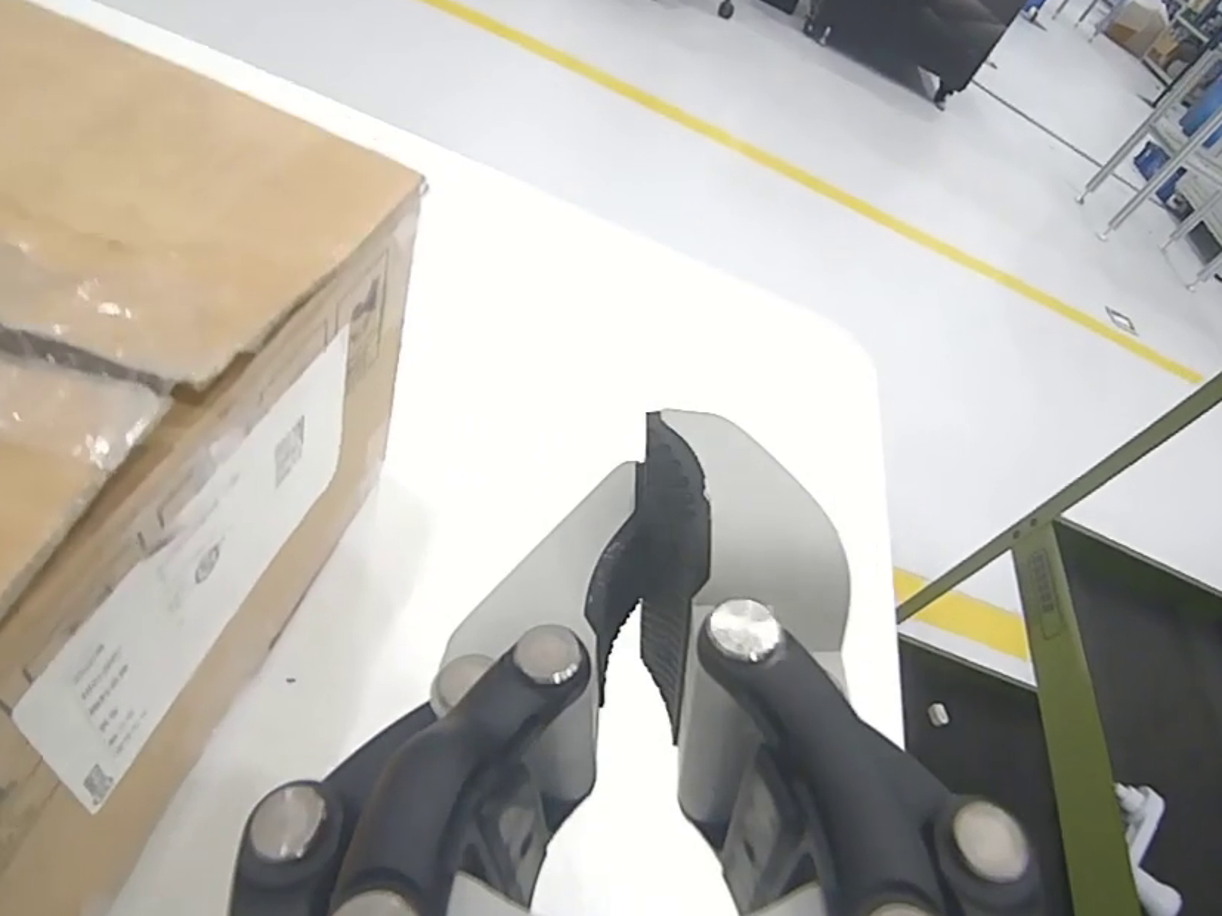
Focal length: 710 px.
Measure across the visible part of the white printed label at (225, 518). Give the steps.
Physical size ≈ 13.0 cm
Endpoints: (50, 766), (345, 351)
Size in the image = √((345 − 50)² + (766 − 351)²) = 509 px
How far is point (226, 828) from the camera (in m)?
0.249
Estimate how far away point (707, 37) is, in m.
2.515
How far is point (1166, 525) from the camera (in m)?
1.813
